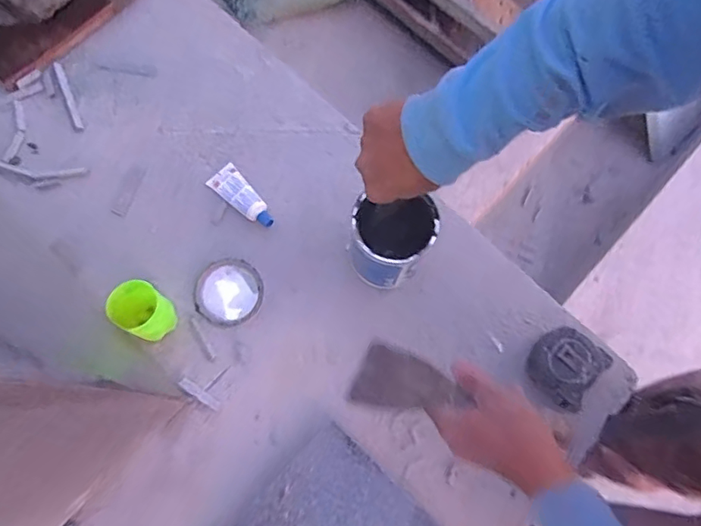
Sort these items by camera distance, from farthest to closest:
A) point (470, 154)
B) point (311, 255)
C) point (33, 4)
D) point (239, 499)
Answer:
1. point (33, 4)
2. point (311, 255)
3. point (239, 499)
4. point (470, 154)

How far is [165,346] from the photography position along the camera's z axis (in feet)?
2.218

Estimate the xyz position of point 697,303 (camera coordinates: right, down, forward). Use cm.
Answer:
(86.2, 10.1, 132.4)

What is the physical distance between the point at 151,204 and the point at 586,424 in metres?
0.648

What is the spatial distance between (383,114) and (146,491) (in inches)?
19.65

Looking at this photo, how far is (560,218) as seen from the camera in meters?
1.604

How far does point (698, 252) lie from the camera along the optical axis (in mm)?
1349

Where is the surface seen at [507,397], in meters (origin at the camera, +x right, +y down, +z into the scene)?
(0.134, 0.115, 0.455)

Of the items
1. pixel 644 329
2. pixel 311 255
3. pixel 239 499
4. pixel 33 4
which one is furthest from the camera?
pixel 644 329

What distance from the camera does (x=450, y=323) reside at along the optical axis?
696 millimetres

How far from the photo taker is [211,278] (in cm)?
70.9

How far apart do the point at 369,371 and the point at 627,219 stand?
1.339m

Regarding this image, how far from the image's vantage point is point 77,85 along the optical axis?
788 mm

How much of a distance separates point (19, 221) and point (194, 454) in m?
0.394

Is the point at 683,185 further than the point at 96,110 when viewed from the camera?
Yes

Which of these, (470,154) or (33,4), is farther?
(33,4)

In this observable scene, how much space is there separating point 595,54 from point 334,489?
0.522 meters

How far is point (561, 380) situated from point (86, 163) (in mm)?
701

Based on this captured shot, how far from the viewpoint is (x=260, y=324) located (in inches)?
27.24

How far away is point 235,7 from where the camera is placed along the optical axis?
173.3 centimetres

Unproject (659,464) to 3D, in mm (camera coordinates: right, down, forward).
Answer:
(399, 259, 687)

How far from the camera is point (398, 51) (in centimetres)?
174.8

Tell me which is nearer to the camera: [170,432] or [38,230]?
[170,432]
